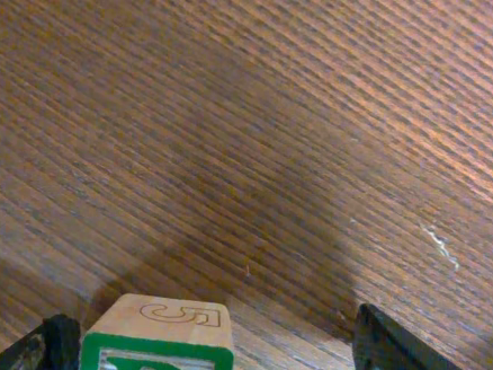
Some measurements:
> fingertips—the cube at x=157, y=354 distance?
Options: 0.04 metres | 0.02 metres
0.02 metres
